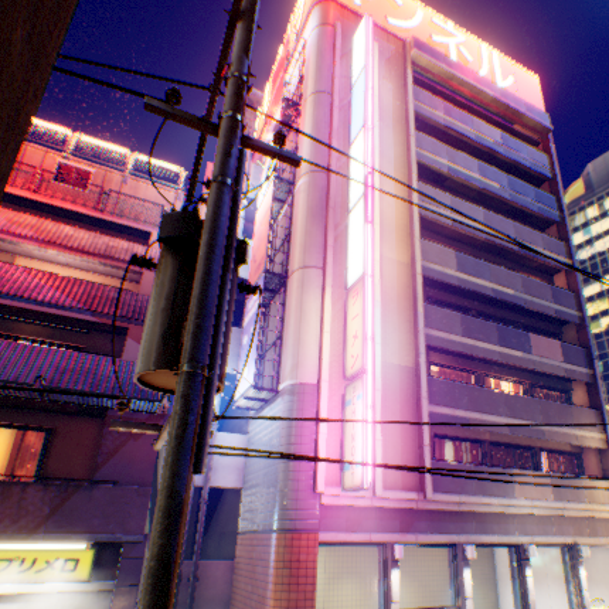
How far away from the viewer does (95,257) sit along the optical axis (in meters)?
17.7

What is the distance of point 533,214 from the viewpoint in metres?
24.7

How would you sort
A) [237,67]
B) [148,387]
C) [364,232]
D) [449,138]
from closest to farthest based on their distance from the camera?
[148,387]
[237,67]
[364,232]
[449,138]

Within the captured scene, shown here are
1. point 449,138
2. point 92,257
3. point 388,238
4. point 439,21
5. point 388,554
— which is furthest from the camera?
point 439,21

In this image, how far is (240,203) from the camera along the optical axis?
4595mm

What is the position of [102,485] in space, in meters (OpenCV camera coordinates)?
(-4.64, 4.24, 10.79)

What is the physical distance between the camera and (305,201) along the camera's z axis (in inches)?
730

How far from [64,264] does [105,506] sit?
34.6ft

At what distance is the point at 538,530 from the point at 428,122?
2005 cm

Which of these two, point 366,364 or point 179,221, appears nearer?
point 179,221

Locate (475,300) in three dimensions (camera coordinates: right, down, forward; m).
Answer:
(8.25, -0.15, 21.13)

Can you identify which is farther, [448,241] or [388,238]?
[448,241]

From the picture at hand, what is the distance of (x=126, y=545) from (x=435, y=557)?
16557mm

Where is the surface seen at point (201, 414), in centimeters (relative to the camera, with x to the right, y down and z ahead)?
(-78, 87, 358)

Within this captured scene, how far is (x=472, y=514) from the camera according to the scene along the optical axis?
14.8 m

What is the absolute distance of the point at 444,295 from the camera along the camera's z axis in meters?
20.5

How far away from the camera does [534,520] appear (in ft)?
51.4

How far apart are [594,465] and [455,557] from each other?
9.69 meters

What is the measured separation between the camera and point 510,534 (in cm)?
1504

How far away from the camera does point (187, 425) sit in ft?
10.9

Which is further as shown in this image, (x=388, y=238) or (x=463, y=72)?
(x=463, y=72)

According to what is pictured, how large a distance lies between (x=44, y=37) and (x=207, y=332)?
2207 millimetres

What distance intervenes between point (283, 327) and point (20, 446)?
332 inches
